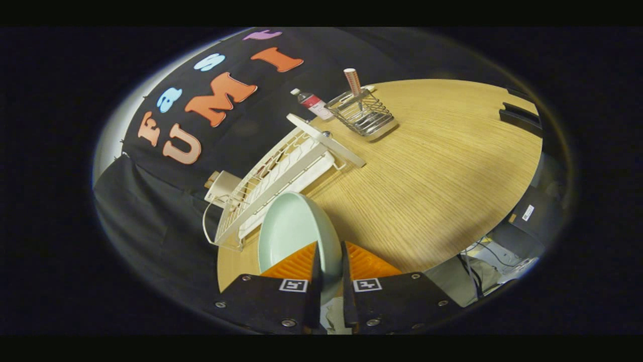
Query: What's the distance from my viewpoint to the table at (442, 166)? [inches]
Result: The estimated depth of the table at (442, 166) from the camera is 5.5 inches.
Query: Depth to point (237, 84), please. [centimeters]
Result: Point (237, 84) appears at a camera distance of 55.6 centimeters.
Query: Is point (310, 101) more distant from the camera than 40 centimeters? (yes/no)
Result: Yes
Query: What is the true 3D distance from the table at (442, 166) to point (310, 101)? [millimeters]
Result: A string stretched from the table at (442, 166) to point (310, 101) would measure 479 millimeters.
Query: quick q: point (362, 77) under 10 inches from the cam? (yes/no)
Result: No
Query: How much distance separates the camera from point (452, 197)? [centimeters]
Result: Seen from the camera, point (452, 197) lies at a depth of 11.4 centimeters.
